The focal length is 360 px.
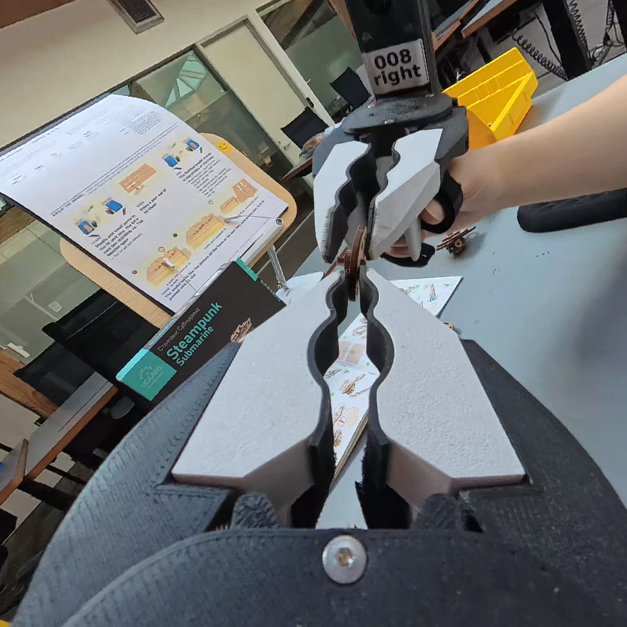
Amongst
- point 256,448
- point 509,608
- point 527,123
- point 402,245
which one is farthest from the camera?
point 527,123

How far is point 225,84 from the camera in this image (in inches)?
187.23

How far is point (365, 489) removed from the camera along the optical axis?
29.8 centimetres

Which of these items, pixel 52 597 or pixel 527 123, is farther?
pixel 527 123

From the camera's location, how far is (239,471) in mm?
68

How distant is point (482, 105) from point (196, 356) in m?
0.702

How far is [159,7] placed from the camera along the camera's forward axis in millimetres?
4311

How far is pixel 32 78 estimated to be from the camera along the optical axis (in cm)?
365.4

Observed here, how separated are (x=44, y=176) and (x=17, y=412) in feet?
14.244

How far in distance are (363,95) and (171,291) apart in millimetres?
4150

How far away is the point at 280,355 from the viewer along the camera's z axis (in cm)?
9.3

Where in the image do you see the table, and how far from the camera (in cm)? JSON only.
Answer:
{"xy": [626, 340], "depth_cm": 23.3}

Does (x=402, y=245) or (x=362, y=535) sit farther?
(x=402, y=245)

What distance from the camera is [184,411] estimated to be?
81 mm

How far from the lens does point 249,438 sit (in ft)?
0.242

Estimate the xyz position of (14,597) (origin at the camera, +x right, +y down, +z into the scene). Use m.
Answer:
(-1.112, 1.075, 1.560)

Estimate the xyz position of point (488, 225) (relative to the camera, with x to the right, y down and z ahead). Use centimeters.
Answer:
(23.3, -11.6, 45.3)

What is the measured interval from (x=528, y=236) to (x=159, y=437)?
427 millimetres
